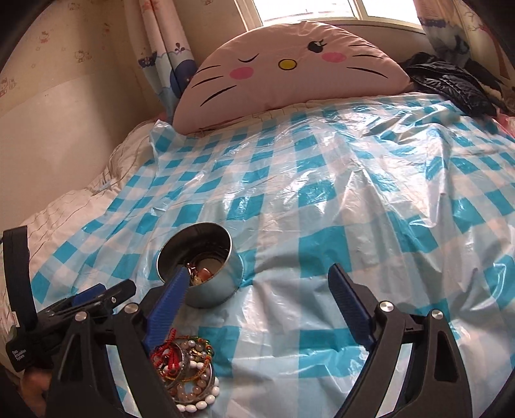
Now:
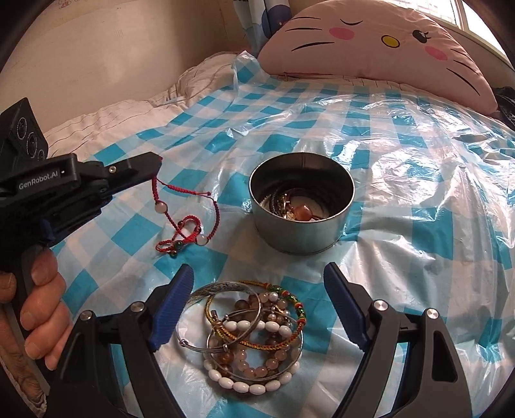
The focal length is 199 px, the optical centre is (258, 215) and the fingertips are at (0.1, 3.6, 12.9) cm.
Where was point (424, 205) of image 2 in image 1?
[312, 231]
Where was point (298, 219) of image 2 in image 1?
[202, 280]
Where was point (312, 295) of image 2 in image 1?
[218, 337]
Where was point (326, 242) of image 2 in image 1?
[225, 293]
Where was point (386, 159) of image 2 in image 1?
[279, 196]
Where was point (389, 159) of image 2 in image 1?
[282, 195]
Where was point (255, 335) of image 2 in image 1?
[187, 372]
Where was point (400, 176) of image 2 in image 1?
[291, 209]
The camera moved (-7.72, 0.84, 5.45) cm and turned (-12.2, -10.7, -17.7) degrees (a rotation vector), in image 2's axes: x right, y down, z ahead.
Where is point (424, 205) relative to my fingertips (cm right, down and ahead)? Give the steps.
In image 1: (312, 231)
Lens distortion: too large to triangulate
Depth ≈ 15.9 cm
Right of the camera ≈ 18.0 cm
Down from the camera ≈ -1.1 cm
Offset = (right, down, depth) − fingertips = (18.0, -1.1, 15.9) − (0.1, 3.6, 12.9) = (17.9, -4.7, 3.0) cm
Would the fingertips close on that exact spot? no
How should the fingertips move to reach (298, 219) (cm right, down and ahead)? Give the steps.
In image 1: (202, 280)
Lens distortion: too large to triangulate
Depth ≈ 18.9 cm
Right of the camera = (x − centre x) × depth / focal length = (298 − 258) × 18.9 / 199 = 3.8 cm
Down from the camera = (y − centre y) × depth / focal length = (219 − 215) × 18.9 / 199 = 0.4 cm
Offset = (right, down, depth) − fingertips = (3.8, 0.4, 18.9) − (0.1, 3.6, 12.9) = (3.7, -3.2, 6.0) cm
Would the fingertips close on that exact spot? no
